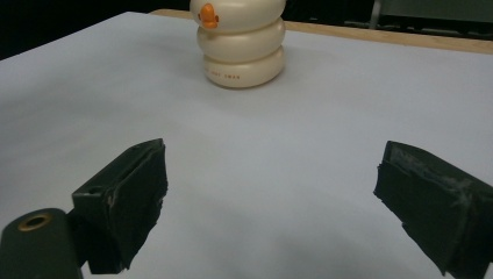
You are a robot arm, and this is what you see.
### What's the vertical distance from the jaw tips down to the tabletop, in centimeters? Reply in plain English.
To bring its tips level with the tabletop, the hand must descend 7.7 cm.

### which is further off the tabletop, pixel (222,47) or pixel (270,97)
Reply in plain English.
The one that's higher is pixel (222,47).

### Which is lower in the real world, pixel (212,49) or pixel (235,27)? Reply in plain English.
The one that's lower is pixel (212,49).

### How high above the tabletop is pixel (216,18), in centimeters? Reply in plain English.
Pixel (216,18) is 8.3 cm above the tabletop.

